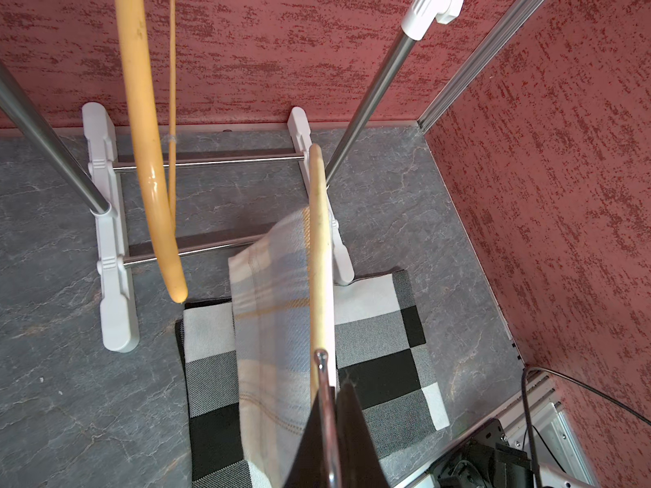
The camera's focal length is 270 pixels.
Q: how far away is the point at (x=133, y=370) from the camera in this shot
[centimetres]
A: 41.7 centimetres from the camera.
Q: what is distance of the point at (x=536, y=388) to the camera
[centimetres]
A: About 64.6 centimetres.
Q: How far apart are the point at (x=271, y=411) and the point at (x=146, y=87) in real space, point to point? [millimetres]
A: About 298 millimetres apart.
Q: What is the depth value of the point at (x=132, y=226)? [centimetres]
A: It's 47.7 centimetres away.
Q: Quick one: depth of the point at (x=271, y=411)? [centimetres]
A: Approximately 30.6 centimetres.
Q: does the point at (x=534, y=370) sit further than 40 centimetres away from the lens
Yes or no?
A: yes
